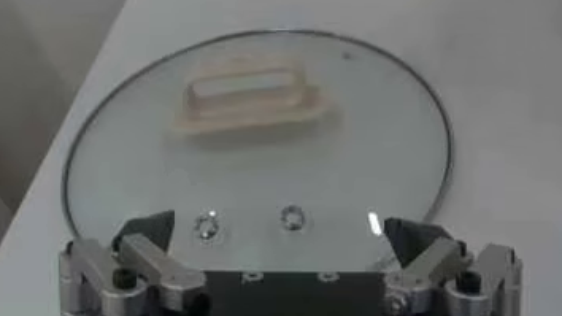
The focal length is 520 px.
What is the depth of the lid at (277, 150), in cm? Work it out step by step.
Actual size ≈ 27.9 cm
Opposite edges: (72, 150), (451, 150)
Size in the image = 451 - 72 = 379 px
Distance = focal length × actual size / size in the image = 520 × 27.9 / 379 = 38.3 cm
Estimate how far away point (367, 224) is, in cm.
31.4
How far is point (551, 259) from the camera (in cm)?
28.7
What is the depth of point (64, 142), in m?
0.416
